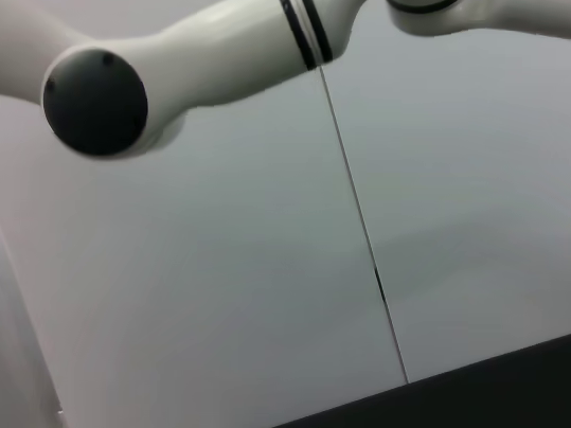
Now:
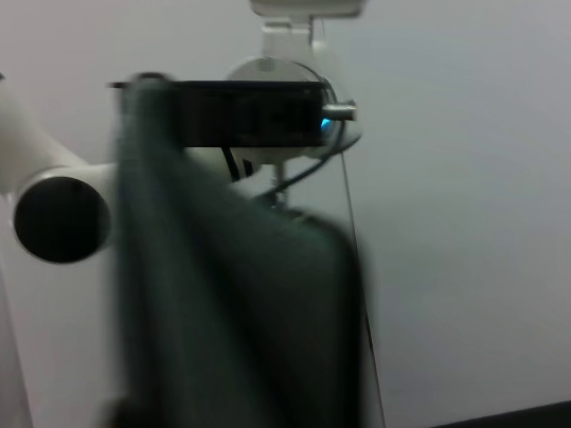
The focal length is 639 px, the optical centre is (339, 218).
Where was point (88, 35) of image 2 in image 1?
[68, 19]
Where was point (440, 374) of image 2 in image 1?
[454, 318]
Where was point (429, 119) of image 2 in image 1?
[417, 67]
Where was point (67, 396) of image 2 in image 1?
[93, 379]
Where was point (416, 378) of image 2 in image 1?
[432, 325]
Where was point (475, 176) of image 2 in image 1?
[468, 120]
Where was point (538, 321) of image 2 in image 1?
[545, 256]
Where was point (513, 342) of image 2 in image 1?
[522, 279]
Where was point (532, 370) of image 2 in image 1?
[543, 304]
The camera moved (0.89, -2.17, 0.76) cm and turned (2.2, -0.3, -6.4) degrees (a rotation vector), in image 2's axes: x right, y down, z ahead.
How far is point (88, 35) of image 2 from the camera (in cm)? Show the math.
Same point in image 1: (68, 19)
Lens distortion: small
Without the rotation = (68, 19) rotated by (-2.2, 0.3, 6.4) degrees = (97, 18)
Shift in y = 18 - 35 = -17 px
Pixels from centre = 18 - 218 = -200 px
Depth = (focal length * move down - pixels from centre * move ahead) / shift = (639 * (-2.17) - (-200) * 0.76) / (-17) = (-1386.63 - (-152)) / (-17) = -1234.63 / (-17) = 72.6 cm
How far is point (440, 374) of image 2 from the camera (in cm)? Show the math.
Same point in image 1: (454, 318)
Lens distortion: small
Without the rotation = (454, 318) rotated by (-2.2, 0.3, 6.4) degrees = (445, 356)
Shift in y = 356 - 374 = -18 px
Pixels from centre = 356 - 218 = 138 px
Depth = (focal length * move down - pixels from centre * move ahead) / shift = (639 * (-2.17) - 138 * 0.76) / (-18) = (-1386.63 - 104.88) / (-18) = -1491.51 / (-18) = 82.9 cm
